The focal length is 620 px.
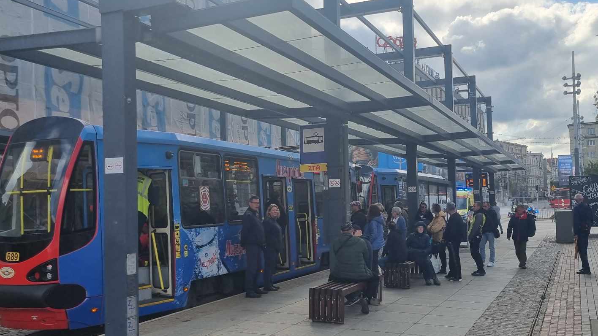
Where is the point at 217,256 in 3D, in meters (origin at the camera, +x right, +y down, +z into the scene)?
(-1.45, 1.58, 11.02)

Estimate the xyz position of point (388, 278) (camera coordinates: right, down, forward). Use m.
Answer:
(1.77, 2.19, 12.32)

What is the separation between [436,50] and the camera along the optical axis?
1829cm

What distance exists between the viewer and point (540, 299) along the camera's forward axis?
10.9 metres

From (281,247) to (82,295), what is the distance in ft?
18.8

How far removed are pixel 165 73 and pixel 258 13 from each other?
11.0ft

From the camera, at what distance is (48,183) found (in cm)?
837

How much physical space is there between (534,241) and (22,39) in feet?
77.0

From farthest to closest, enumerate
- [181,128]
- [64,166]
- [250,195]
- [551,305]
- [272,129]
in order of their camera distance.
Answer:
[272,129], [181,128], [250,195], [551,305], [64,166]

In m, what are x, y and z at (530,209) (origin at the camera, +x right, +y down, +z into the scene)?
(11.21, 2.02, 30.35)

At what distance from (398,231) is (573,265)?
274 inches

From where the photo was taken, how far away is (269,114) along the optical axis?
13092 millimetres

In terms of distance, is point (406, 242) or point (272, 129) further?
point (272, 129)

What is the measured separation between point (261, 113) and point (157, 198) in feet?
14.3

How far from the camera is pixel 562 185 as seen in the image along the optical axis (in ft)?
191

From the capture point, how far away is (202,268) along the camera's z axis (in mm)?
10560

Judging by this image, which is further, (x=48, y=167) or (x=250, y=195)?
(x=250, y=195)

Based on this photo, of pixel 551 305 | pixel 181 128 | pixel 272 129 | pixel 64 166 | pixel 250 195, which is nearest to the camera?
pixel 64 166

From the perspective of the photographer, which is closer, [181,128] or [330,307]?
[330,307]

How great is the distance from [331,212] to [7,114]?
11152mm

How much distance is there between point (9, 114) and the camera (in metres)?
18.3

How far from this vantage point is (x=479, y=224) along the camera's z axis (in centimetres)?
1423

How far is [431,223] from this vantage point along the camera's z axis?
45.3 ft
